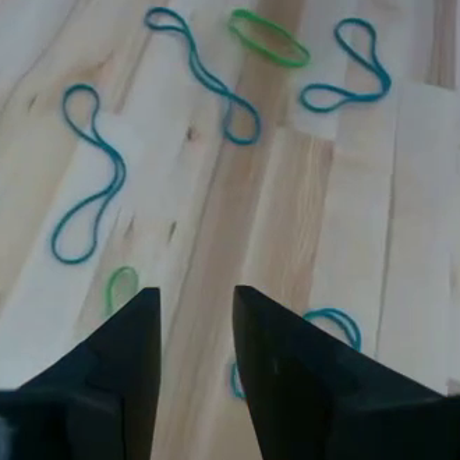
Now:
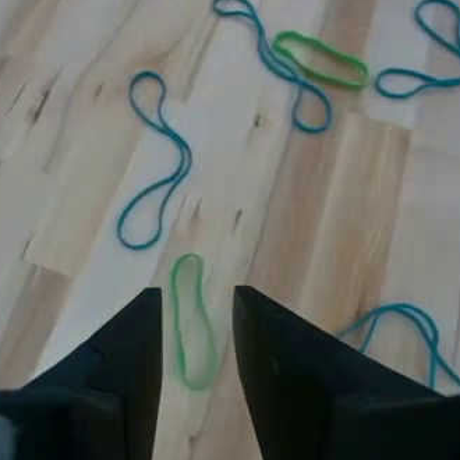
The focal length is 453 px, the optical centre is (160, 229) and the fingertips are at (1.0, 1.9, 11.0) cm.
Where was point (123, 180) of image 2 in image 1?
[57, 194]
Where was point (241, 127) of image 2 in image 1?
[174, 140]
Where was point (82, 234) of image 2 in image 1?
[15, 250]
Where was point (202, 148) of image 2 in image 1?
[136, 161]
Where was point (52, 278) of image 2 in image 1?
out of view
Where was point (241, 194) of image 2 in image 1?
[175, 206]
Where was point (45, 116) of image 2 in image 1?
out of view
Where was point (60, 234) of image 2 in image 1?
out of view
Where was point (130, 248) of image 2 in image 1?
[64, 263]
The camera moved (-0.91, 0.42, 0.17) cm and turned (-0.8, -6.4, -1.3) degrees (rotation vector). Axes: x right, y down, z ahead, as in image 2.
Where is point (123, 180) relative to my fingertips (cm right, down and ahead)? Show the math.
Same point in image 1: (57, 194)
Lens distortion: small
With the camera's turn undone = (57, 194) rotated by (0.8, 6.4, 1.3) degrees = (110, 187)
Shift in x = 110 - 123 = -13 px
Pixels from centre = 110 - 160 = -50 px
Depth = (focal length * move right - pixels from centre * move ahead) / shift = (453 * (-0.91) - (-50) * 0.17) / (-13) = (-412.23 - (-8.5)) / (-13) = -403.73 / (-13) = 31.1 cm
Right of the camera = (x - centre x) * depth / focal length = (123 - 160) * 31.1 / 453 = -2.5 cm
Down from the camera = (y - centre y) * depth / focal length = (180 - 229) * 31.1 / 453 = -3.4 cm
Offset = (right, down, depth) - fingertips = (-2.5, -3.4, 31.1) - (1.0, 1.9, 11.0) = (-3.5, -5.3, 20.1) cm
Between the fingers? no
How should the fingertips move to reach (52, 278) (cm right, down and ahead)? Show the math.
Same point in image 1: out of view, so can't triangulate
Depth by eye: about 27.8 cm
Right of the camera = (x - centre x) * depth / focal length = (52 - 160) * 27.8 / 453 = -6.6 cm
Down from the camera = (y - centre y) * depth / focal length = (278 - 229) * 27.8 / 453 = 3.0 cm
Offset = (right, down, depth) - fingertips = (-6.6, 3.0, 27.8) - (1.0, 1.9, 11.0) = (-7.6, 1.1, 16.8) cm
Between the fingers? no
